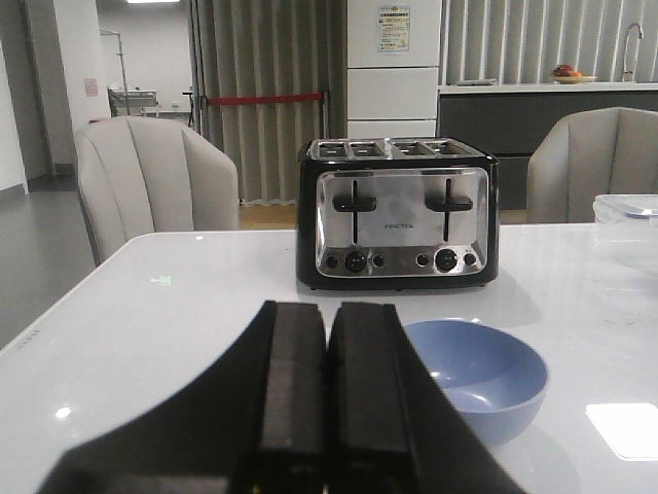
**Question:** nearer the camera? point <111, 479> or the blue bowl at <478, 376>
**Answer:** point <111, 479>

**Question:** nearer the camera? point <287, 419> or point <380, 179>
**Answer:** point <287, 419>

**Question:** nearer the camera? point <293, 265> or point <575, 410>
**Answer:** point <575, 410>

